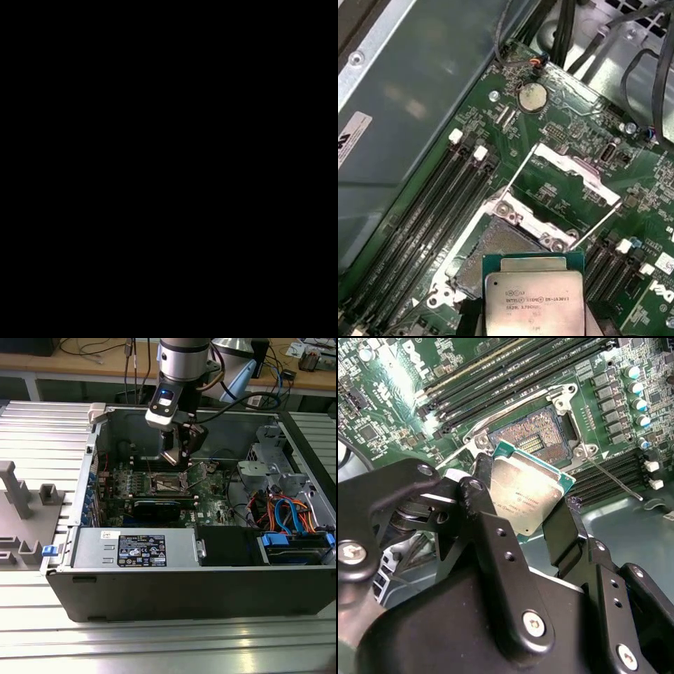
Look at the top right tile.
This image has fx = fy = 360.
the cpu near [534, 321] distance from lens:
14.6 centimetres
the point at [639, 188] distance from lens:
25.5 centimetres
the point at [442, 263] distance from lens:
25.6 centimetres
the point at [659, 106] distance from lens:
21.0 centimetres
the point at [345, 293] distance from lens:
25.7 centimetres
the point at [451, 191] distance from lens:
25.8 centimetres
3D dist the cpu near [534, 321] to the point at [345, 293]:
17.1 centimetres
